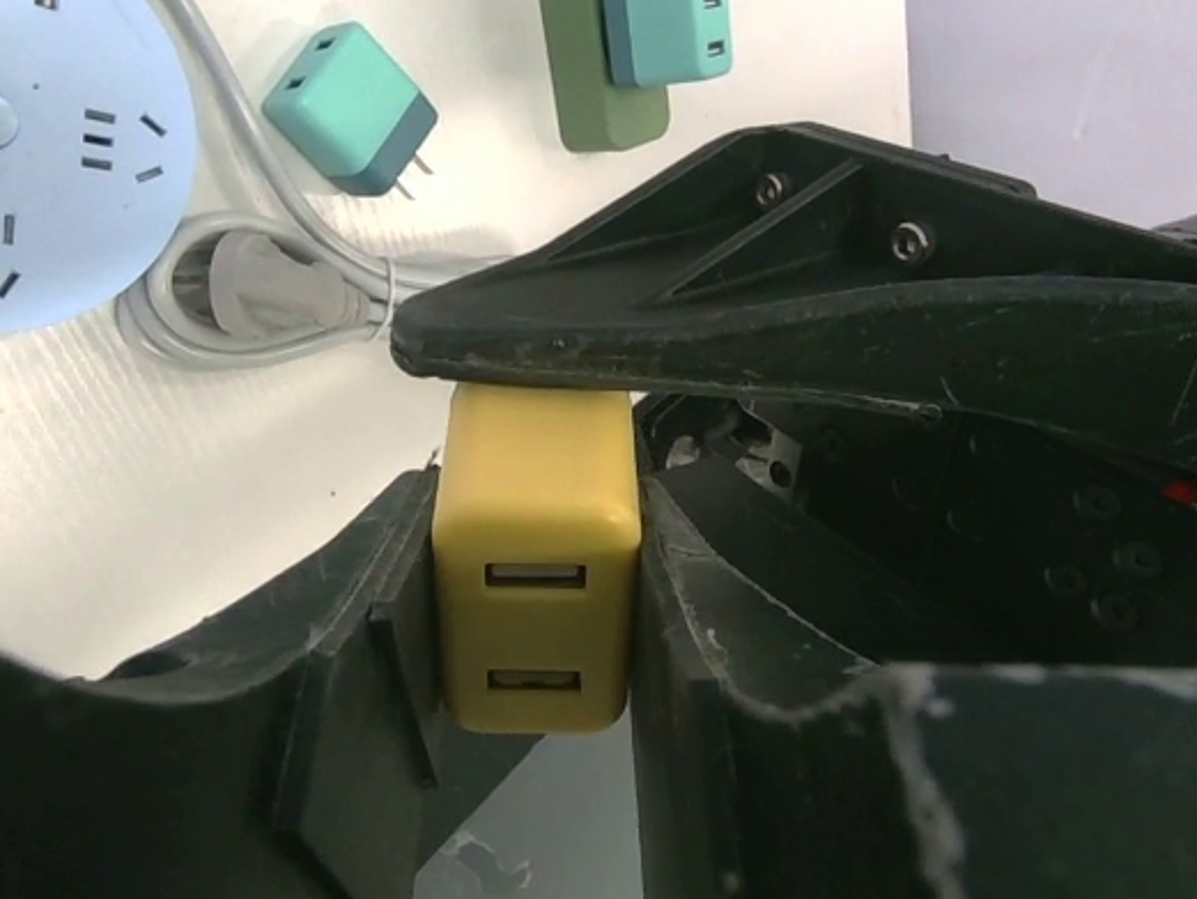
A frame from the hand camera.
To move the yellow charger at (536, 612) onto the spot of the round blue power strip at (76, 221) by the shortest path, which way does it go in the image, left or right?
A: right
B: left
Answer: B
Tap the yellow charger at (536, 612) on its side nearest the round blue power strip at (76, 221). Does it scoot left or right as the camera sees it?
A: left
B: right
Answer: B
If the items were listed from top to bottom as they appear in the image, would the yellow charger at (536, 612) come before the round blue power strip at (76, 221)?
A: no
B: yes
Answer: A
